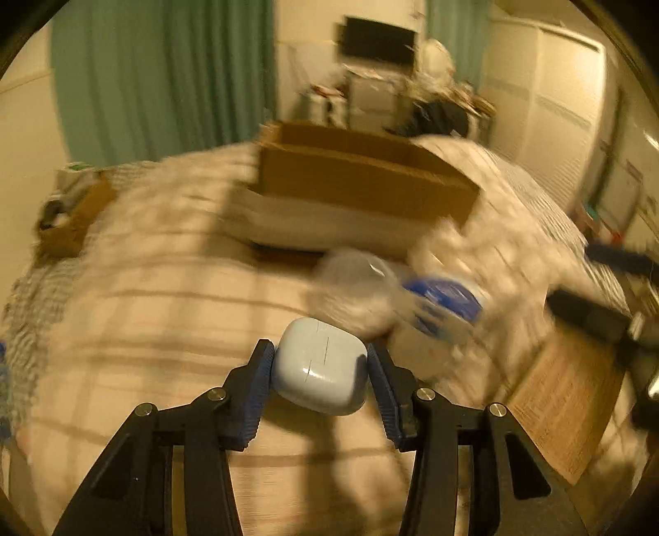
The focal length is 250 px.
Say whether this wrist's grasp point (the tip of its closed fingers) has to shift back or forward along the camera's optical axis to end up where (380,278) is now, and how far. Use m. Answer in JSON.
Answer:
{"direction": "forward", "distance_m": 0.037}

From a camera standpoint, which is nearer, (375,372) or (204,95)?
(375,372)

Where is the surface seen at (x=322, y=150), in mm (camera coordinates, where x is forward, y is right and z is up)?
(331, 3, 188)

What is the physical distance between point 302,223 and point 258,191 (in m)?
0.046

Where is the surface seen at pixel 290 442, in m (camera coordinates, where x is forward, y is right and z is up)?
(0.107, -0.015, -0.079)

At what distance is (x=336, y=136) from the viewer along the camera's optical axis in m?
0.318

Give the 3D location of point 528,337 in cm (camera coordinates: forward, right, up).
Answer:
(13.2, 14.9, -4.0)

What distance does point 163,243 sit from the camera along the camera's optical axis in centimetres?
20.5

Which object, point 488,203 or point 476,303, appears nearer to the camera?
point 476,303

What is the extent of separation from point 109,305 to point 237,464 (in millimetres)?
137

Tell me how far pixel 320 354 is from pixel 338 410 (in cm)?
2.7

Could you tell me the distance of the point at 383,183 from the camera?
190 mm

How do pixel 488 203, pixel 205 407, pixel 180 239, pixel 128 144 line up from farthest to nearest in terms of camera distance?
pixel 128 144, pixel 488 203, pixel 180 239, pixel 205 407

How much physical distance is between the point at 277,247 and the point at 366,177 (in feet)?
0.325

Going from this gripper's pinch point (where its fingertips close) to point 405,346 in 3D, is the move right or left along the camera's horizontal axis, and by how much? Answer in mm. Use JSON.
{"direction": "right", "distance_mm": 55}

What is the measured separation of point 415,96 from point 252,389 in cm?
251.4

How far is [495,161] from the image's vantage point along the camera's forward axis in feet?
1.383

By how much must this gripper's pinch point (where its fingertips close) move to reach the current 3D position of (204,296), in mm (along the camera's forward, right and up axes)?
(28, -78, 25)

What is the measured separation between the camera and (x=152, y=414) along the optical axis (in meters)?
0.061

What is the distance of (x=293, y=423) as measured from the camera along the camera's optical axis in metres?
0.116

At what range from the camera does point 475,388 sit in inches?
5.28

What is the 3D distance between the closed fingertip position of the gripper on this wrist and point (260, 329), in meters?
0.042

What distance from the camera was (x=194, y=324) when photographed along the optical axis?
13.7 centimetres

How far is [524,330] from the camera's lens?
0.445 feet

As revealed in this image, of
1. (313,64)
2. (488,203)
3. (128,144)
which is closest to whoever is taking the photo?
(488,203)

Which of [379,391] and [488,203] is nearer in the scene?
[379,391]

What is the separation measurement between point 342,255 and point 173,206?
0.790 feet
